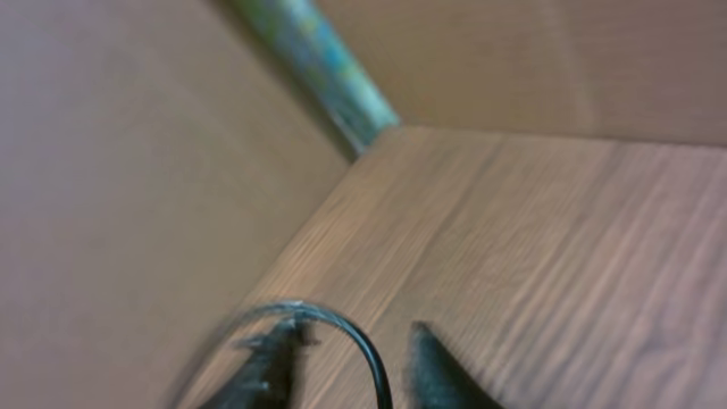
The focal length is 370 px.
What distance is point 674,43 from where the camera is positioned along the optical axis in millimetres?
174

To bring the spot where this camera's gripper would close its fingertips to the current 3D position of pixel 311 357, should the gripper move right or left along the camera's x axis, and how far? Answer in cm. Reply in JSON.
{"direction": "left", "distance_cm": 3.8}

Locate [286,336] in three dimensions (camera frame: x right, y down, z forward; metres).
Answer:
(-0.016, 0.029, 0.080)

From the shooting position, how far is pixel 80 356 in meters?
0.32

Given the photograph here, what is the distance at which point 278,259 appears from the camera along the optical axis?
399mm

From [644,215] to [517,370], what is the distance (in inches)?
4.41

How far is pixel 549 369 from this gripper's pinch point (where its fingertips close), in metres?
0.14

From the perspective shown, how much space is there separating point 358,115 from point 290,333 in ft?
1.32

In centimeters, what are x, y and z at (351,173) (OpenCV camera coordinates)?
(-1.0, -3.3, 42.3)

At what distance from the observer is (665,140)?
0.725 feet

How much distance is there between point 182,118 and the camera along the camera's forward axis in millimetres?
326

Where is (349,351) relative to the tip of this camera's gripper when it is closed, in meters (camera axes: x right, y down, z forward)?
(-0.008, 0.073, 0.172)

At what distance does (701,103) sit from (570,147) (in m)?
0.08

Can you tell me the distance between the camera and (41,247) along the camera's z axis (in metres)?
0.29

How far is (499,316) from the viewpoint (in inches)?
8.58

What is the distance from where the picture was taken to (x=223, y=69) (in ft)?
1.10

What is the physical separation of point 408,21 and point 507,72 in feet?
0.27

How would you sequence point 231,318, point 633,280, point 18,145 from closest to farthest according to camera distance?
point 633,280
point 18,145
point 231,318

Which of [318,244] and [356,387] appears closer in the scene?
[356,387]

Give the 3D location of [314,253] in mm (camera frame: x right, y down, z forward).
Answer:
(-47, 51, 370)

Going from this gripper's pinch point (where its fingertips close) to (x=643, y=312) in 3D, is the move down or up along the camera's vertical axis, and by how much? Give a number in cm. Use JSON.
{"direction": "down", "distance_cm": 1.9}

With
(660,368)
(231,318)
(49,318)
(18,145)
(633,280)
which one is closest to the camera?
(660,368)

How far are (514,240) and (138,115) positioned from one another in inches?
12.25

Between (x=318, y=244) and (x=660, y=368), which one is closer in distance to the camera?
(x=660, y=368)

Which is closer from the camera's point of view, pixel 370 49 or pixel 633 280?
pixel 633 280

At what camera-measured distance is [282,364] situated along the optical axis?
76 mm

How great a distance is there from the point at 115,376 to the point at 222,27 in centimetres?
33.2
